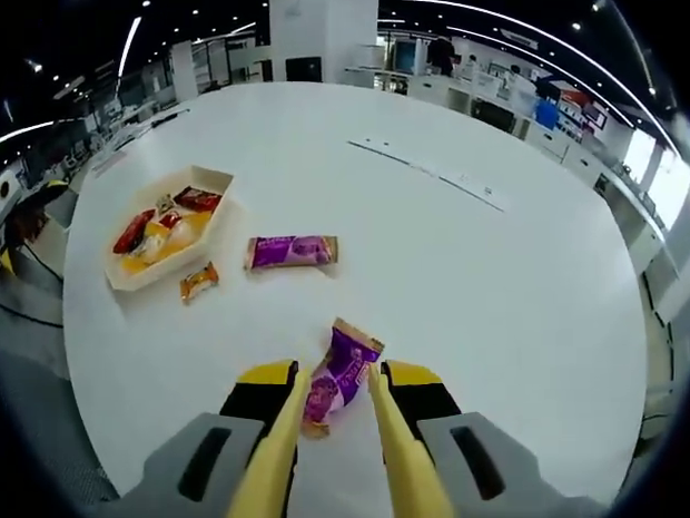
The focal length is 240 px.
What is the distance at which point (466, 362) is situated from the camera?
0.512 ft

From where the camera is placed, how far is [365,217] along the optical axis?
0.852 ft

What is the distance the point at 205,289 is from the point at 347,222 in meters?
0.163

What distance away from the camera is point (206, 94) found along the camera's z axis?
1.156 metres

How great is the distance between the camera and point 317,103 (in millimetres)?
620

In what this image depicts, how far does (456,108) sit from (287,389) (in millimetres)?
2658

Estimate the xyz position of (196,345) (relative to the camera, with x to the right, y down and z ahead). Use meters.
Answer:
(-0.123, 0.072, 0.158)

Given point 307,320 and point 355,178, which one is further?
point 355,178

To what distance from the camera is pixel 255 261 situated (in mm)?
204

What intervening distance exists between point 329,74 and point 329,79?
7.6 cm

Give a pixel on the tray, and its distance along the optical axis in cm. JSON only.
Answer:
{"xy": [217, 176], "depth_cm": 26.9}

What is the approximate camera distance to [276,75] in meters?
2.424

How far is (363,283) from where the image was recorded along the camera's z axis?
0.204m

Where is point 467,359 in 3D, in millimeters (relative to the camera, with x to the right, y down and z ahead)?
(99, 80, 158)

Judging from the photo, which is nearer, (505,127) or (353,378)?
(353,378)

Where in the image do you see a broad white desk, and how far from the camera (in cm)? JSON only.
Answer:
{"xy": [523, 282], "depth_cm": 20.6}

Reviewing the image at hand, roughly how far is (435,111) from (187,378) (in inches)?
34.64

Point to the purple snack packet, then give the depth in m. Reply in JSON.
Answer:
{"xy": [338, 371], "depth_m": 0.137}

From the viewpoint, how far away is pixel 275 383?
3.14 inches
